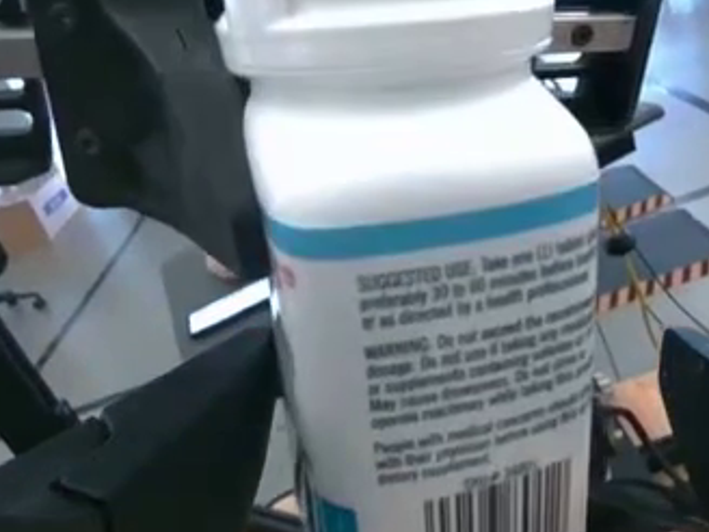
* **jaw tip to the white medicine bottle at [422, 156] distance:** 4 cm
